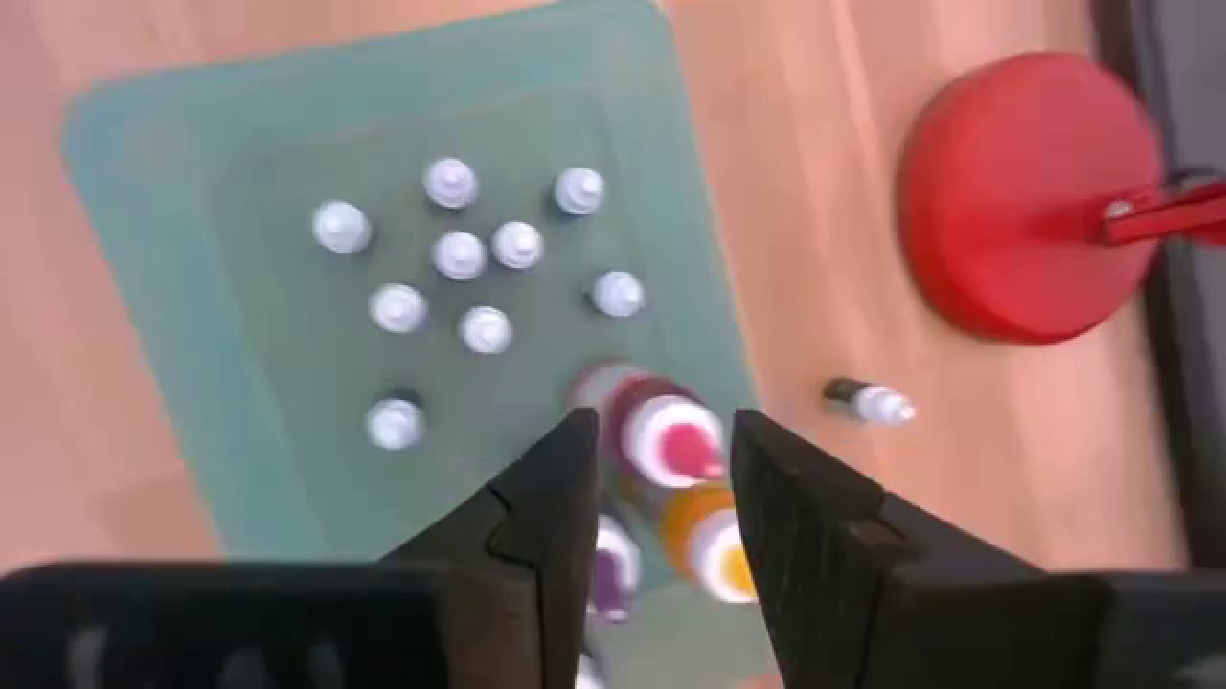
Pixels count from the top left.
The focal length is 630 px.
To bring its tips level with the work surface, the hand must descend 17.2 cm.
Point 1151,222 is 7.1 cm above the work surface.
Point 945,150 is 2.0 cm above the work surface.
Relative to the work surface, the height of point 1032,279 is 2.7 cm.
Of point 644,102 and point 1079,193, point 1079,193 is higher.
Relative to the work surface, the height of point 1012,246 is 2.7 cm.
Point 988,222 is 2.7 cm above the work surface.
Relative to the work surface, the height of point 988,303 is 2.4 cm.
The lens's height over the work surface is 27.4 cm.
